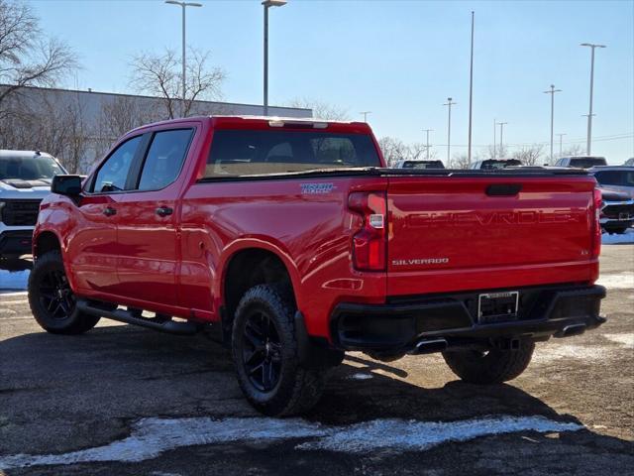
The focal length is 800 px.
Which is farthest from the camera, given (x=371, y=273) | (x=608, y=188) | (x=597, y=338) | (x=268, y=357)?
(x=608, y=188)

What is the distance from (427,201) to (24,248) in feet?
30.9

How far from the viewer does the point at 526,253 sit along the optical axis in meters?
4.89

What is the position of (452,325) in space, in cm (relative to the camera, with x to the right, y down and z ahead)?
(77, 50, 457)

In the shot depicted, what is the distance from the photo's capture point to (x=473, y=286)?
467 cm

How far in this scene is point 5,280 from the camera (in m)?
11.9

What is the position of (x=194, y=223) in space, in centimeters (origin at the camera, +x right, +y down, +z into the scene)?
(-87, -10, 569)

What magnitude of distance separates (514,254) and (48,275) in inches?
203

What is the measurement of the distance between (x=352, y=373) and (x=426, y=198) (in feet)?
7.47

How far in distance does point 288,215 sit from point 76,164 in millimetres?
30816

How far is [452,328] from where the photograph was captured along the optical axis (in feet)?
15.0

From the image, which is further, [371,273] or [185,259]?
[185,259]

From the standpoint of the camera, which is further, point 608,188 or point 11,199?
point 608,188

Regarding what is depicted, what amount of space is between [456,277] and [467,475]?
1.11 m

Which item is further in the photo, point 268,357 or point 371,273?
point 268,357

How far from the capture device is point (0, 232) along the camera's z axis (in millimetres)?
12242

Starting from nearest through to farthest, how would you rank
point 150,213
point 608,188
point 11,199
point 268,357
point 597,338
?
point 268,357 < point 150,213 < point 597,338 < point 11,199 < point 608,188

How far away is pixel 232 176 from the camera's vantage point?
6.03 m

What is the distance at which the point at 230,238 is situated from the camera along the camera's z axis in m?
5.32

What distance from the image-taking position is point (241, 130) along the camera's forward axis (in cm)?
625

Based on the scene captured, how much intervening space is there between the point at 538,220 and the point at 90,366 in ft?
12.3

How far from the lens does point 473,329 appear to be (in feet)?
15.2

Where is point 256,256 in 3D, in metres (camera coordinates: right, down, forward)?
(-0.41, 0.12, 5.43)
